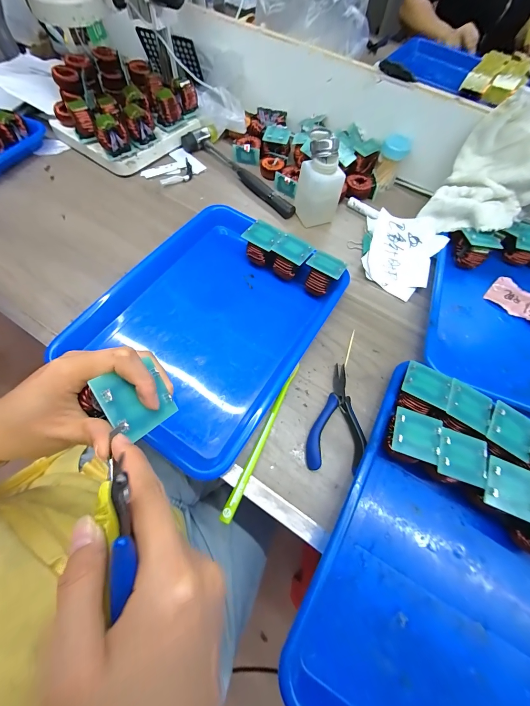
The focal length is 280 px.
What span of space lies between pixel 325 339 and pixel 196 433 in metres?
0.202

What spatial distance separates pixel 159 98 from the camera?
1.577 feet

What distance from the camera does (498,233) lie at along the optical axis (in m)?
0.421

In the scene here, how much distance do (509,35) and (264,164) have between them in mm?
1023

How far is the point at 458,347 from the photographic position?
0.375m

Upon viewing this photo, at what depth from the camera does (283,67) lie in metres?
0.503

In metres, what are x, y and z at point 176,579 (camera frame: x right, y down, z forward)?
(-0.034, 0.087, 0.106)

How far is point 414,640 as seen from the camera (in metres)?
0.238

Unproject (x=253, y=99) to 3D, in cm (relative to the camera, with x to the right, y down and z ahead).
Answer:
(-2.3, -51.2, 55.5)

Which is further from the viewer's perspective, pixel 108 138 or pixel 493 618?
pixel 108 138

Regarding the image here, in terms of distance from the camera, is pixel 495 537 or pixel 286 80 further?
pixel 286 80

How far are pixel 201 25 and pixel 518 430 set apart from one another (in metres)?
0.839

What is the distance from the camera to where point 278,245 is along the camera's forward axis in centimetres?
37.2

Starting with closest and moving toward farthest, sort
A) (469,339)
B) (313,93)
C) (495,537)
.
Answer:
(495,537) → (469,339) → (313,93)

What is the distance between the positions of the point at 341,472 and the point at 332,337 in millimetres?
169

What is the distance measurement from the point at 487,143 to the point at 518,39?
767mm

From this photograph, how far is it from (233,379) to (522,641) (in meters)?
0.364

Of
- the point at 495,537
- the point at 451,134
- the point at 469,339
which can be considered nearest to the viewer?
the point at 495,537

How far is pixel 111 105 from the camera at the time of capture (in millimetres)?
465

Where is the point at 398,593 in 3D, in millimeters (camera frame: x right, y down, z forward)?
(121, 218, 250)

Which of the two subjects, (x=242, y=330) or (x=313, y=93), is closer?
(x=242, y=330)

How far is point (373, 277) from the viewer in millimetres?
420

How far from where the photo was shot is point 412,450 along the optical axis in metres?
0.269
